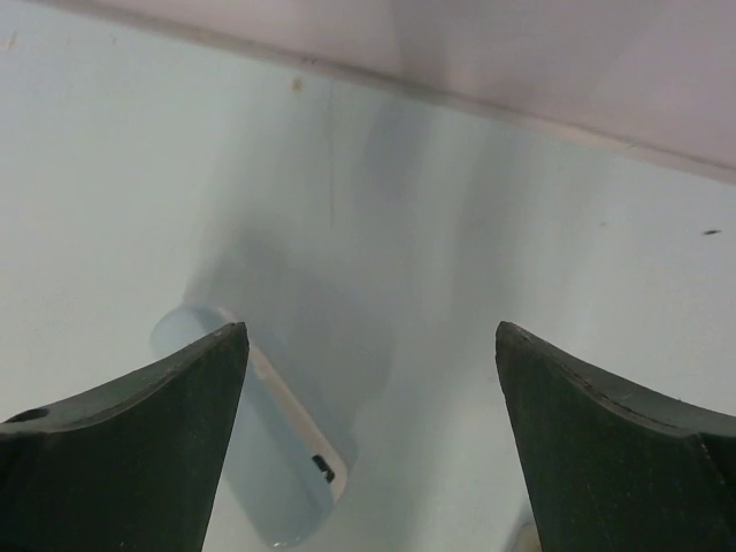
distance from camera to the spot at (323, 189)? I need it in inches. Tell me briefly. The spot at (323, 189) sits 9 inches from the camera.
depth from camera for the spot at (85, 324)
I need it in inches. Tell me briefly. Along the camera's viewing axis, the spot at (85, 324) is 9 inches out.
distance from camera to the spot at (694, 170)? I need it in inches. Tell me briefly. The camera is separated from the spot at (694, 170) by 8 inches.
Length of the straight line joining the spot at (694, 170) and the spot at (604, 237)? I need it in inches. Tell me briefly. The straight-line distance between the spot at (694, 170) and the spot at (604, 237) is 2 inches.
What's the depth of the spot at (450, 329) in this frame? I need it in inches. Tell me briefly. The spot at (450, 329) lies at roughly 8 inches from the camera.
